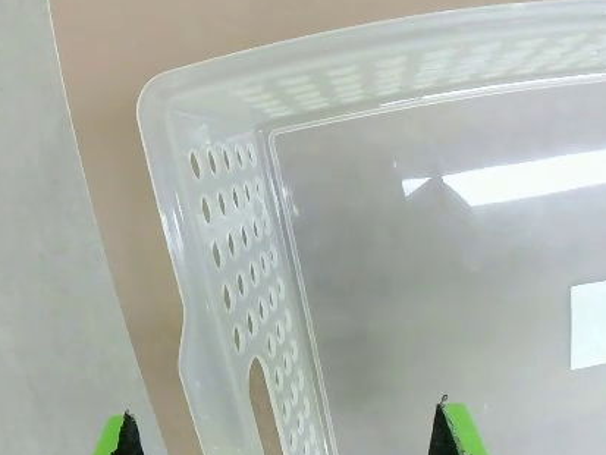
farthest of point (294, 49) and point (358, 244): point (358, 244)
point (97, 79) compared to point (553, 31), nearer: point (553, 31)
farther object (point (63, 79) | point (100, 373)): point (100, 373)
